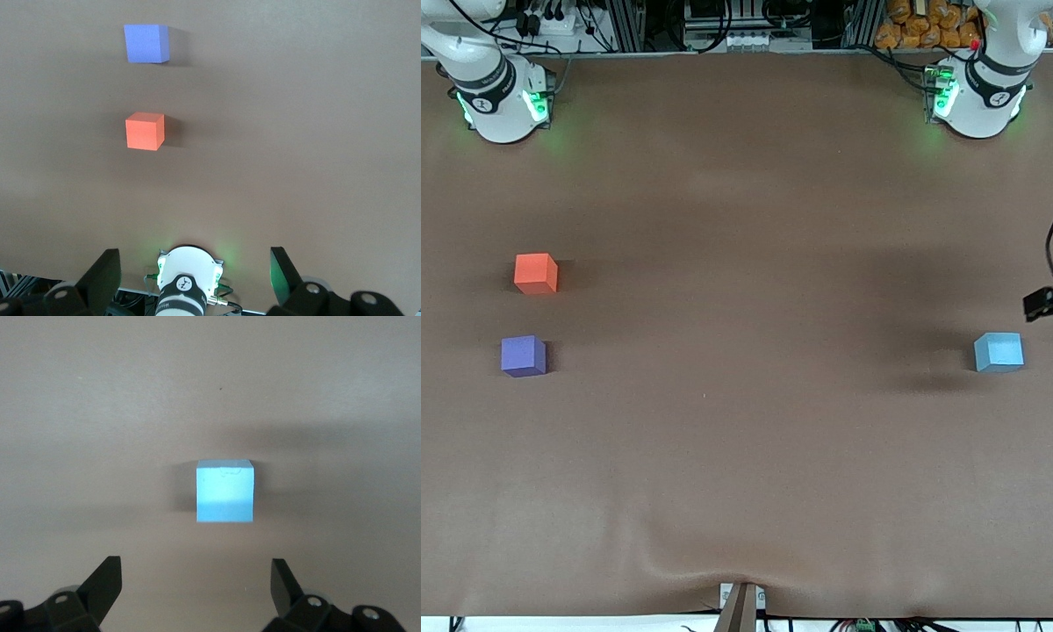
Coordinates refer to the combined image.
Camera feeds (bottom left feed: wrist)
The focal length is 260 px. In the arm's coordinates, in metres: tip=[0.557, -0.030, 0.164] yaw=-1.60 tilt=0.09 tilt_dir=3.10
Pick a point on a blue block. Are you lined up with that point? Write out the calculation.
Blue block: pixel (225, 491)
Going straight down, the gripper lands at: (202, 519)
Error right in the image ≈ 0.024 m
Error up in the image ≈ 0.029 m
Image right, in the arm's axes = (cos(yaw), sin(yaw)) = (cos(-1.60), sin(-1.60)) = (-0.029, -1.000)
Image up, in the arm's axes = (-sin(yaw), cos(yaw)) = (1.000, -0.029)
Move = error right × image right + error up × image up = 0.024 × (-0.029, -1.000) + 0.029 × (1.000, -0.029) = (0.028, -0.025) m
Goal = tip + move = (0.557, -0.030) + (0.028, -0.025) = (0.585, -0.055) m
Distance to move = √(0.028² + (-0.025)²) = 0.038 m
Lined up (within 0.02 m)? 0.038 ≥ 0.02, so no
